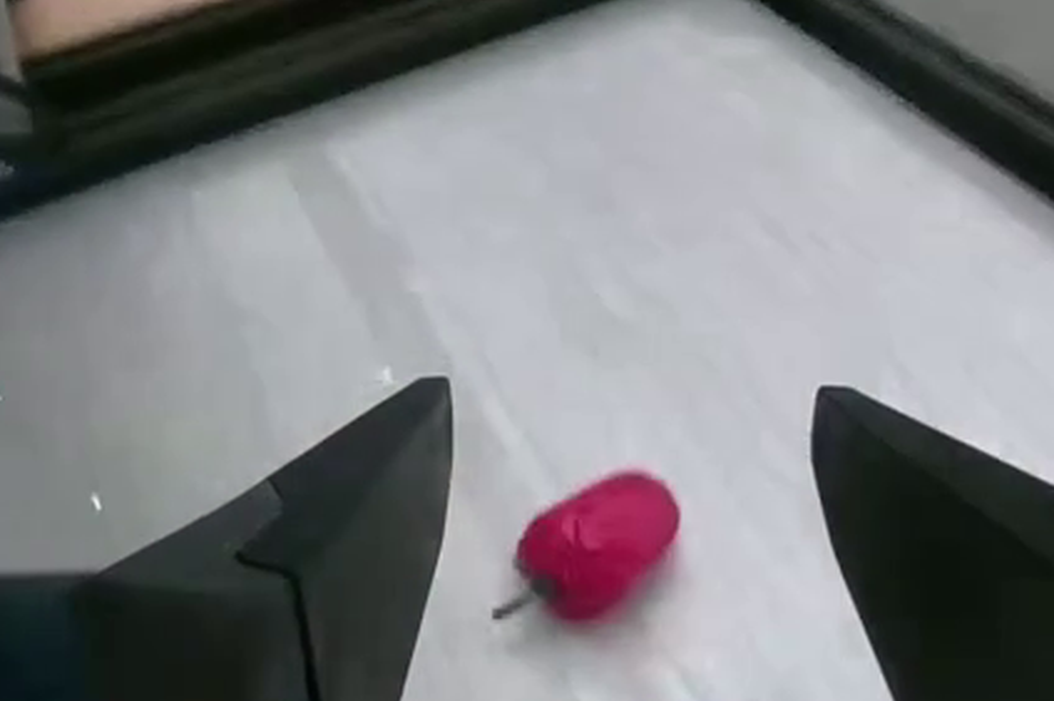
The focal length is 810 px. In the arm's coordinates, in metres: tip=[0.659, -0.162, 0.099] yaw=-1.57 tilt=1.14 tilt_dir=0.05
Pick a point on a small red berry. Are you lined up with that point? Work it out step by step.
Small red berry: at (600, 545)
Where the gripper would land if it went straight down: (660, 658)
Gap right in the image ≈ -0.012 m
Gap up in the image ≈ 0.017 m
Image right, in the arm's axes = (cos(yaw), sin(yaw)) = (cos(-1.57), sin(-1.57)) = (0.001, -1.000)
Image up, in the arm's axes = (-sin(yaw), cos(yaw)) = (1.000, 0.001)
Move = gap right × image right + gap up × image up = -0.012 × (0.001, -1.000) + 0.017 × (1.000, 0.001) = (0.017, 0.012) m
Goal = tip + move = (0.659, -0.162) + (0.017, 0.012) = (0.676, -0.150) m
Length of the move = √(0.017² + 0.012²) = 0.021 m
Lined up (within 0.02 m)? 0.021 ≥ 0.02, so no
